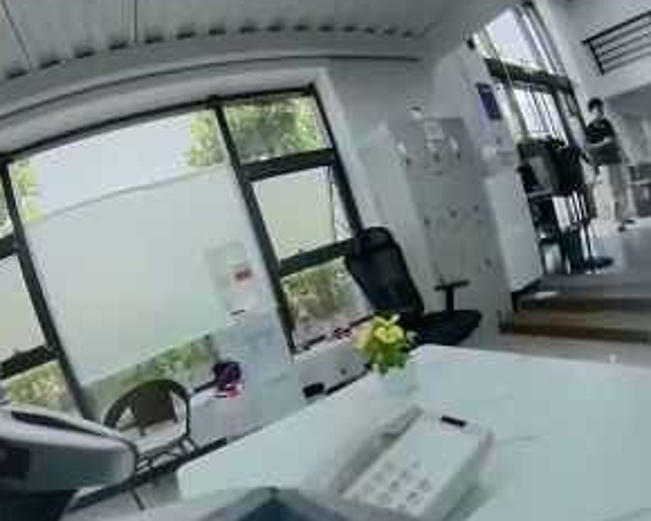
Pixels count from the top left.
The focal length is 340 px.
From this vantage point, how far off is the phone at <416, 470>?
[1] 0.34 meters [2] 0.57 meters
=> 1
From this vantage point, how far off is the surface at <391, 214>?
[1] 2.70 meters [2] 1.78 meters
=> 1
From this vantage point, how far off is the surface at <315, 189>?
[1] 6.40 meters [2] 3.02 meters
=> 2
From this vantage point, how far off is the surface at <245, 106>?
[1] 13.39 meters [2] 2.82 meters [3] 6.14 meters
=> 2
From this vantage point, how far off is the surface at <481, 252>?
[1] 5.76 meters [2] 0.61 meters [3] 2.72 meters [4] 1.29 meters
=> 3
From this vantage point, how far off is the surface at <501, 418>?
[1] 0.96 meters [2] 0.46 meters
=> 2
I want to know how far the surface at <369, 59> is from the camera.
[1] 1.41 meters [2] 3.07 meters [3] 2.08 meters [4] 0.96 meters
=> 2
